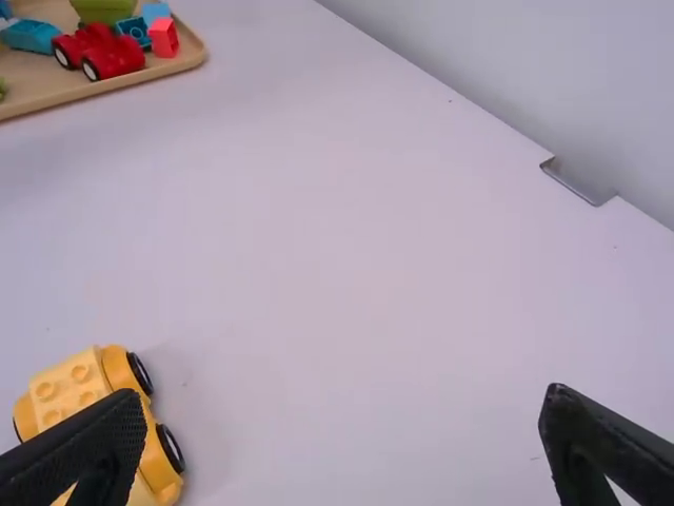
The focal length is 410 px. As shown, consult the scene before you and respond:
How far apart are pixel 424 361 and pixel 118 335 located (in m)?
0.197

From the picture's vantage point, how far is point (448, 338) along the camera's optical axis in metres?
0.272

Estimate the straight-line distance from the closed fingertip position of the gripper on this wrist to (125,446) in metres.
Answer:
0.047

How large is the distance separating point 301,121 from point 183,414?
0.293 m

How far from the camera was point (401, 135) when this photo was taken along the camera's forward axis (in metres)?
0.407

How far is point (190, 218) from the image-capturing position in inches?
12.96

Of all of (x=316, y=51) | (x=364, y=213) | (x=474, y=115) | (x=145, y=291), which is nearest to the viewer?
(x=145, y=291)

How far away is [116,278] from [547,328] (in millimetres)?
301

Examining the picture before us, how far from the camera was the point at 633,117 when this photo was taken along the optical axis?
0.350m

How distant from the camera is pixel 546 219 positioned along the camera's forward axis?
34.4 cm

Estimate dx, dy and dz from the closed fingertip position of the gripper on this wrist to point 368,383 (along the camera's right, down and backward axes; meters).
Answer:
(0.017, 0.041, -0.157)

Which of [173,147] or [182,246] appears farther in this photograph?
[173,147]

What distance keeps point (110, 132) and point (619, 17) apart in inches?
17.96

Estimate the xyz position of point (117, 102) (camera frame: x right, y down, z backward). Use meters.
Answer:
(-0.229, -0.161, -0.425)

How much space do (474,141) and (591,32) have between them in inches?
5.00

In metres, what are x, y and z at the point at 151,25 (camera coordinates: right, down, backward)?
(-0.214, -0.265, -0.467)

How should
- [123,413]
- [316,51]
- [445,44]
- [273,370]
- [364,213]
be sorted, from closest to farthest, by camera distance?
[123,413] → [273,370] → [364,213] → [445,44] → [316,51]

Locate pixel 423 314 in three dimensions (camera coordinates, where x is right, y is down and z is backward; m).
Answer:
(0.058, 0.039, -0.282)

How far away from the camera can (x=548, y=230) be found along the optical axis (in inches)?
13.22

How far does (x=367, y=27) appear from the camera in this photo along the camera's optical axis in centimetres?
57.1

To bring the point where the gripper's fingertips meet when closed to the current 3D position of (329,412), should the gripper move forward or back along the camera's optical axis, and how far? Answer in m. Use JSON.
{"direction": "forward", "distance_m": 0.145}

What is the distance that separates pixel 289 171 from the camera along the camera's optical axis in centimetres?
36.8

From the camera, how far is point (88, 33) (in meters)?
0.452

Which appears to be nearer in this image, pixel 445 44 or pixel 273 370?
pixel 273 370

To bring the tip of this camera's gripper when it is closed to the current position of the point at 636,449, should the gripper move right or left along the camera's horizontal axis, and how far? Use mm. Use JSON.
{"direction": "right", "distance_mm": 46}

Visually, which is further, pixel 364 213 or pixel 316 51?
pixel 316 51

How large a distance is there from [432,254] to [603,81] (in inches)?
8.84
